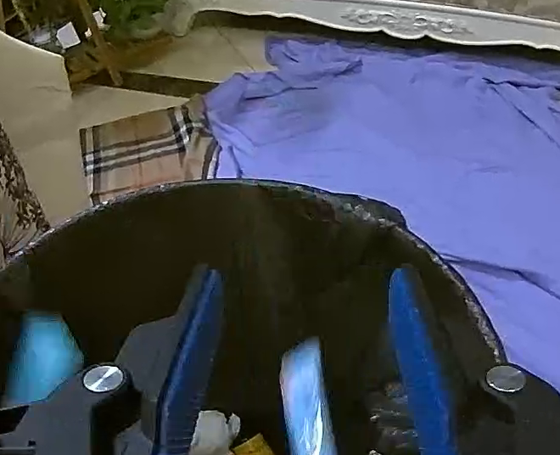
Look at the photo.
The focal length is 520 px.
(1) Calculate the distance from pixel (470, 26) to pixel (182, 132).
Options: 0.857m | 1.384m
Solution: 0.857m
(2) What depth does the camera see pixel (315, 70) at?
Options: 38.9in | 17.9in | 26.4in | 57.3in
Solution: 57.3in
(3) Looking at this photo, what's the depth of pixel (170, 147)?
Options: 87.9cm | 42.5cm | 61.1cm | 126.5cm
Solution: 126.5cm
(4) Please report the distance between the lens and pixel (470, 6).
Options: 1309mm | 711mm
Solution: 1309mm
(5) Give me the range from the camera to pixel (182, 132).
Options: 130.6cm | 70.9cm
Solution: 130.6cm
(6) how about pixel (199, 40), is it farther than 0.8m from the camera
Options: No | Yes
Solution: Yes
